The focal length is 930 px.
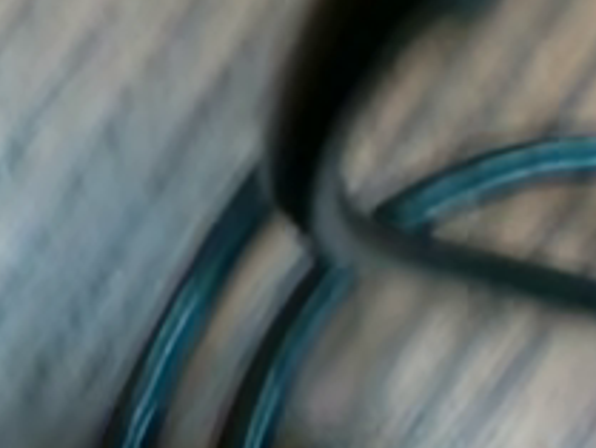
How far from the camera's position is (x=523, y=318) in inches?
4.49

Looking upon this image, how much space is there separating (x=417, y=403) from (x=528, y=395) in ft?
0.04

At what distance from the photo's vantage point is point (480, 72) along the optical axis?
0.395 feet

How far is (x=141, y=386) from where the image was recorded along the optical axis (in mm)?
103

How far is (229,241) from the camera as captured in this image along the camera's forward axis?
0.357 ft

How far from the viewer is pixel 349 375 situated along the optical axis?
0.11 meters

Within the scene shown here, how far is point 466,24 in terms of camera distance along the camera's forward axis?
122 mm

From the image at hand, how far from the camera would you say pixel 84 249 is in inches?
4.13

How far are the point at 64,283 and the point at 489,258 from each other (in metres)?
0.05

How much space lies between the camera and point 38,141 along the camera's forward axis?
0.11 metres

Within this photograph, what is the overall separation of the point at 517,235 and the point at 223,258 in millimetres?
35

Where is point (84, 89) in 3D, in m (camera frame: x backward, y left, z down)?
(-0.109, 0.026, -0.016)

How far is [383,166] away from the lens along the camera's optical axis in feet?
0.38

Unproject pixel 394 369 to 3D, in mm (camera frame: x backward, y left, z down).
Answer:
(-109, -10, 16)

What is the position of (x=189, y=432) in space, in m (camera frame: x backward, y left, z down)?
(-0.103, 0.012, 0.023)

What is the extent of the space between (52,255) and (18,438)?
0.82 inches
